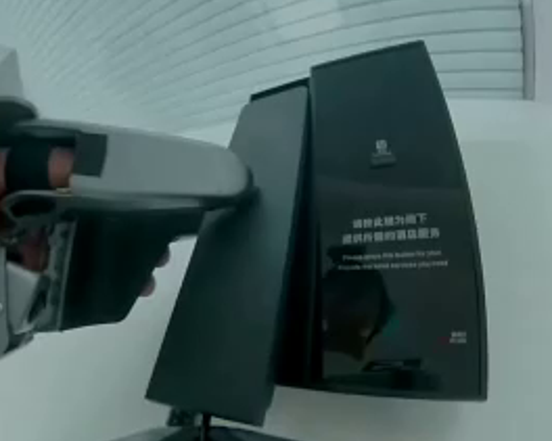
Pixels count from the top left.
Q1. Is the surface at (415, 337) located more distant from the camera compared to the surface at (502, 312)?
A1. No.

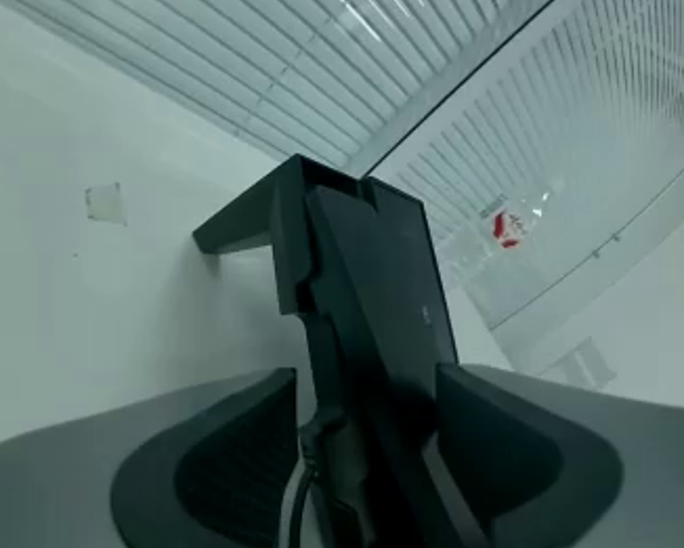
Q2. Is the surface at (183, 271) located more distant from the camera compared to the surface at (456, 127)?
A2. No.

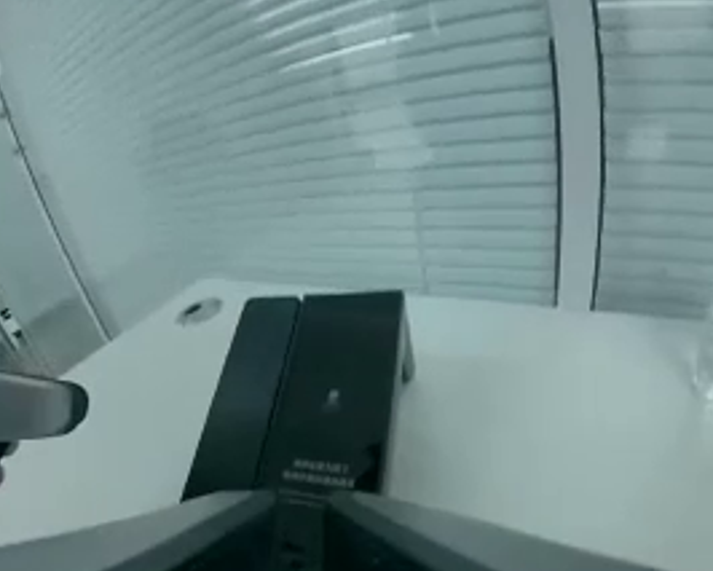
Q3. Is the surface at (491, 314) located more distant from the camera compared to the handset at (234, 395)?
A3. Yes.

